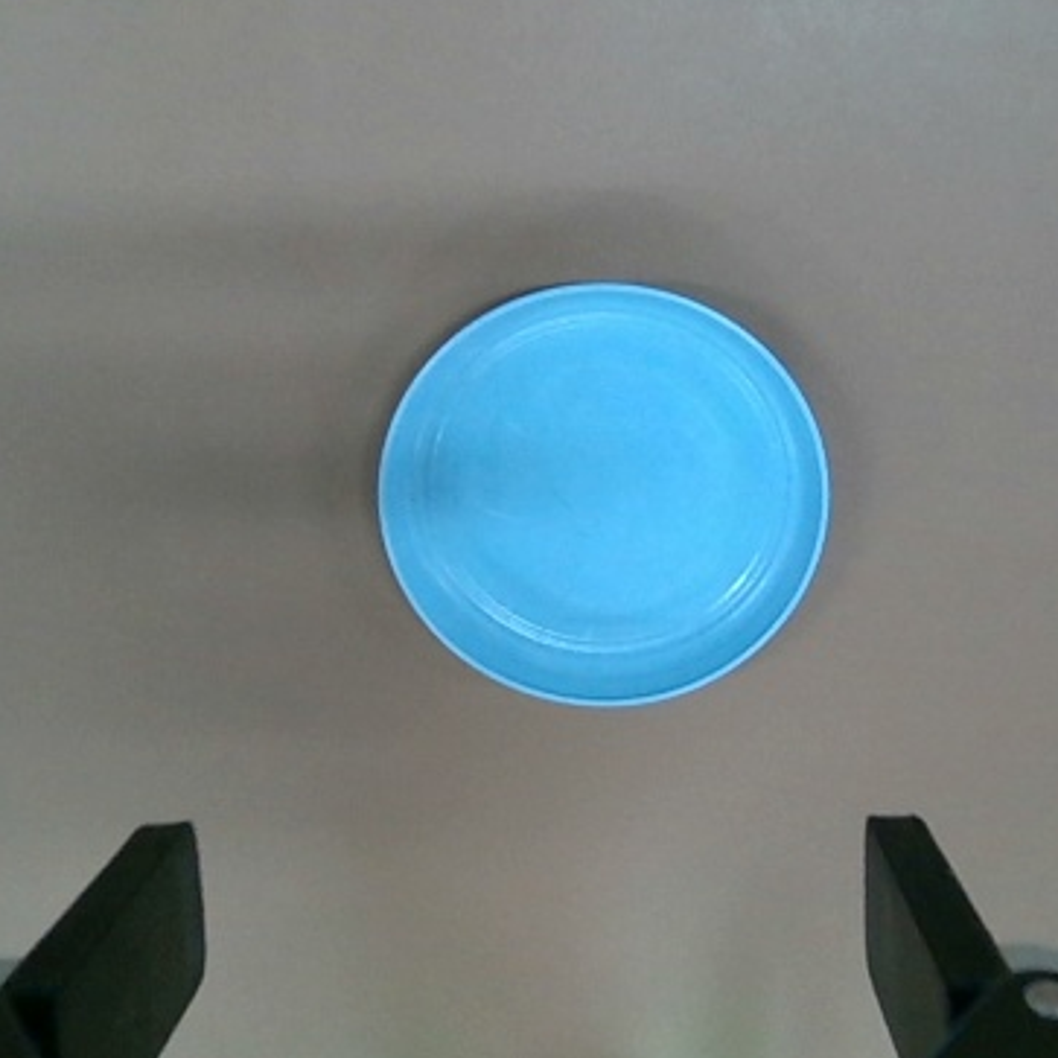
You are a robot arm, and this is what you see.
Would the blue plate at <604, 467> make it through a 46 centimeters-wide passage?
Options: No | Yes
Yes
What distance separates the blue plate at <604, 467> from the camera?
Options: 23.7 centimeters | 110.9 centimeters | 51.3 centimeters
51.3 centimeters
